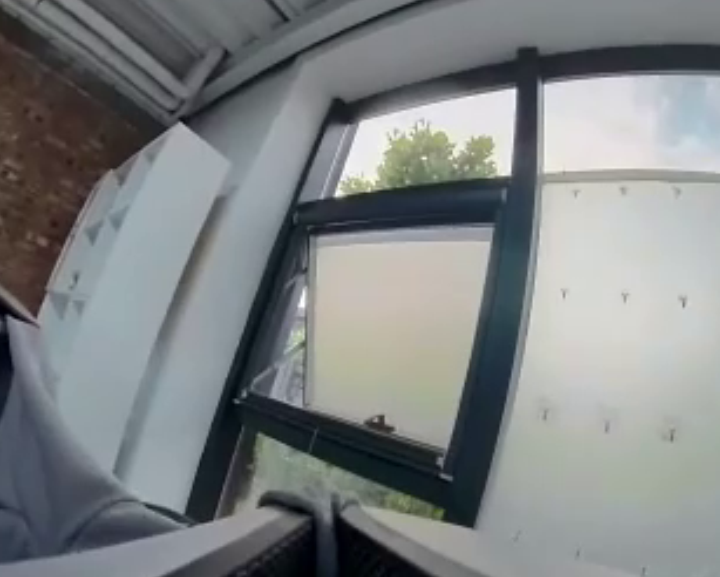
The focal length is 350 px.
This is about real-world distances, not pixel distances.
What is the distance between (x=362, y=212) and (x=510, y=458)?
3.063 feet

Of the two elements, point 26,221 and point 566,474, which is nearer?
point 566,474

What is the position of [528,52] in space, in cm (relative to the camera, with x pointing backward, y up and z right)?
(-119.8, 90.9, 64.6)

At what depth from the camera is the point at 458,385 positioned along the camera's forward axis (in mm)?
966

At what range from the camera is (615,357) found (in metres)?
0.758

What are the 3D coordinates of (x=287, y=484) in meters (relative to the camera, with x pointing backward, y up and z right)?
(-1.139, -0.705, -0.258)

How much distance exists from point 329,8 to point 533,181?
1201 millimetres

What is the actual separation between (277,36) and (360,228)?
114.7 centimetres

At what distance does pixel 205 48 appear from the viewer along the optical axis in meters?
1.849

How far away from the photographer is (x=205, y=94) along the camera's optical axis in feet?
6.475

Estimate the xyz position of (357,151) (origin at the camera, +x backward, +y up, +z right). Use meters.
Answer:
(-1.614, 0.636, -0.006)

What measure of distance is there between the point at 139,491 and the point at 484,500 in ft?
3.482

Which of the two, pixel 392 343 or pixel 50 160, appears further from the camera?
pixel 50 160

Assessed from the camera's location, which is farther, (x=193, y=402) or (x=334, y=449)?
(x=193, y=402)

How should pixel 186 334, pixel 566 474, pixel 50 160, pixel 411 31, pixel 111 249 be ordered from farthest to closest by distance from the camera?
pixel 50 160 > pixel 411 31 > pixel 186 334 > pixel 111 249 > pixel 566 474

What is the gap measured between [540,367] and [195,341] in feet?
3.513

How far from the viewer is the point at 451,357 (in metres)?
1.018

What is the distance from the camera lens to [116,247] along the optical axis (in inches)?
35.89

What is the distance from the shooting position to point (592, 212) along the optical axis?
941 millimetres

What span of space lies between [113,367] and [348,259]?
3.018 ft

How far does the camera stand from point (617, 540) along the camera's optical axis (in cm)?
57.4

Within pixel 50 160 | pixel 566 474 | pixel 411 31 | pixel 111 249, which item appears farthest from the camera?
pixel 50 160

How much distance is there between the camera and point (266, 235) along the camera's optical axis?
1.393m
